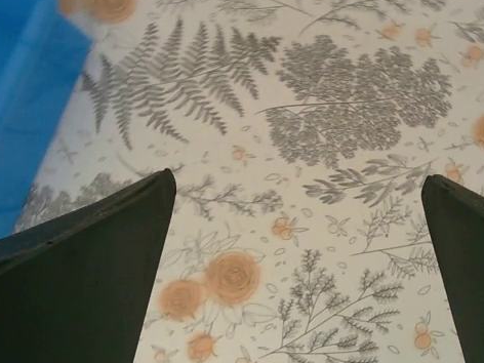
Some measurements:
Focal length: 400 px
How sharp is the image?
Somewhat soft and grainy

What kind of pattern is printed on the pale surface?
It has a botanical pattern of grey ferns and leafy sprigs with orange flowers.

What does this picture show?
A pale surface printed with grey leafy sprigs and orange flowers, with dark gripper fingers at the left and right edges and something blue in the top left corner.

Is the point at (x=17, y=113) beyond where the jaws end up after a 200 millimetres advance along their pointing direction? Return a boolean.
False

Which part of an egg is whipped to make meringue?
The egg white

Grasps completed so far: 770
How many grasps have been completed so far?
770 grasps have been completed so far.

